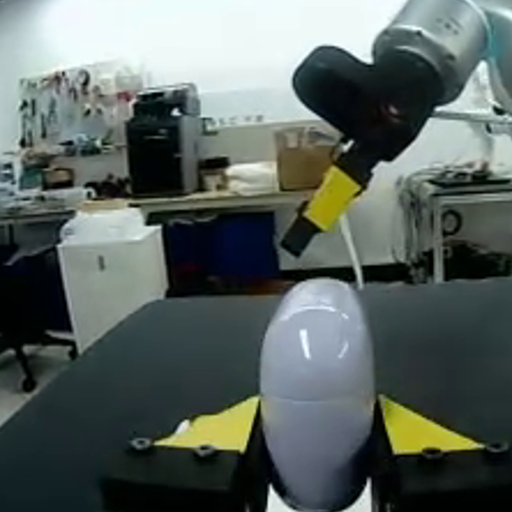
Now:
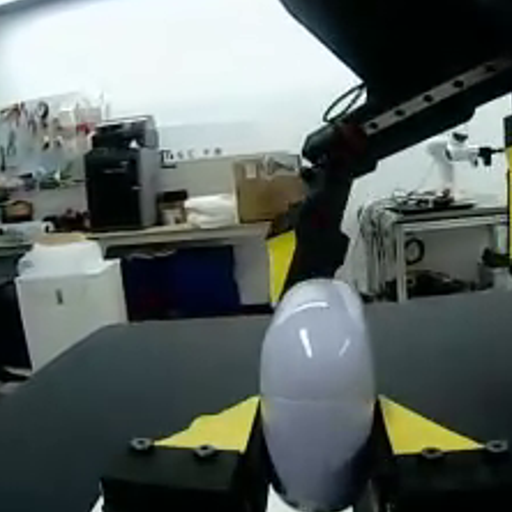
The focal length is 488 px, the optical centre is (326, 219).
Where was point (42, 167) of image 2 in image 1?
[83, 134]
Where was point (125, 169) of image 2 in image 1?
[166, 136]
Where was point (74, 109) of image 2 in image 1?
[115, 77]
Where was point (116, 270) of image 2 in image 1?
[157, 236]
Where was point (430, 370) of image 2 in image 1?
[452, 357]
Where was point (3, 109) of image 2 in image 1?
[44, 78]
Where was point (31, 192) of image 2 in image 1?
[72, 158]
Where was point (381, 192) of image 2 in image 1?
[420, 163]
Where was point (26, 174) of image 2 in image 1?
[67, 141]
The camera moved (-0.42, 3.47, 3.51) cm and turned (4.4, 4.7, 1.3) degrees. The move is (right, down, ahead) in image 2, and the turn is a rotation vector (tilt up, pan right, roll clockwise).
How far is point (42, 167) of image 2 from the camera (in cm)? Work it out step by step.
In image 1: (83, 134)
Lens distortion: too large to triangulate
Depth by eye ≈ 301.2 cm
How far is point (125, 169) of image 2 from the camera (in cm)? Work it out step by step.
In image 1: (166, 136)
Lens distortion: too large to triangulate
Depth by eye ≈ 256.4 cm
